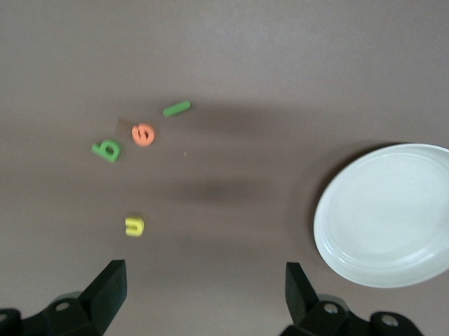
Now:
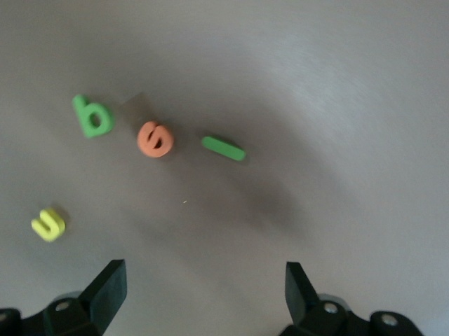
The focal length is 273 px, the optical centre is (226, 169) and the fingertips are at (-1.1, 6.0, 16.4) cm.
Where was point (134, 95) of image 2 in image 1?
[116, 122]
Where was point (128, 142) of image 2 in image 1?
[133, 147]
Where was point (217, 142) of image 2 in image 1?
[171, 108]
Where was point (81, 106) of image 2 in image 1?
[97, 148]
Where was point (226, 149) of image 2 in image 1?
[178, 107]
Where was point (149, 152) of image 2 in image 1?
[145, 142]
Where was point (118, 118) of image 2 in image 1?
[119, 139]
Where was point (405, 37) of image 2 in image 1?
out of view
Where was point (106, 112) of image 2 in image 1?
[112, 141]
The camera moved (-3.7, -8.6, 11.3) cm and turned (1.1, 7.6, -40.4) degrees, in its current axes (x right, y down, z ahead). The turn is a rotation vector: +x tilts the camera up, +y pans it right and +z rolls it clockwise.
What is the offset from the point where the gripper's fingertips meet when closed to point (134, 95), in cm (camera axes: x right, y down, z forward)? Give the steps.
In image 1: (116, 122)
Lens distortion: small
With the camera's turn undone = (116, 122) rotated by (-1.1, -7.6, 40.4) degrees = (134, 49)
Shift in y = 49 - 95 = -46 px
Pixels from centre = 49 - 169 = -120 px
Depth = (focal length × move down - pixels from centre × move ahead) / shift = (273 × (-8.6) - (-120) × 11.3) / (-46) = (-2347.8 - (-1356)) / (-46) = -991.8 / (-46) = 21.6 cm
Right of the camera = (x - centre x) × depth / focal length = (134 - 226) × 21.6 / 273 = -7.3 cm
Down from the camera = (y - centre y) × depth / focal length = (95 - 169) × 21.6 / 273 = -5.9 cm
From the fingertips = (right, down, depth) - fingertips = (-7.3, -5.9, 21.6) - (-1.1, 6.0, 16.4) = (-6.2, -11.9, 5.2) cm
If I closed now, would that point be between the fingertips? no
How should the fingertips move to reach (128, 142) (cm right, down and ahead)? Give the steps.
In image 1: (133, 147)
Lens distortion: small
With the camera's turn undone = (133, 147) rotated by (-1.1, -7.6, 40.4) degrees = (131, 81)
Shift in y = 81 - 142 = -61 px
Pixels from centre = 81 - 169 = -88 px
Depth = (focal length × move down - pixels from centre × move ahead) / shift = (273 × (-8.6) - (-88) × 11.3) / (-61) = (-2347.8 - (-994.4)) / (-61) = -1353.4 / (-61) = 22.2 cm
Right of the camera = (x - centre x) × depth / focal length = (128 - 226) × 22.2 / 273 = -8.0 cm
Down from the camera = (y - centre y) × depth / focal length = (142 - 169) × 22.2 / 273 = -2.2 cm
From the fingertips = (right, down, depth) - fingertips = (-8.0, -2.2, 22.2) - (-1.1, 6.0, 16.4) = (-6.9, -8.2, 5.8) cm
If I closed now, would that point be between the fingertips? no
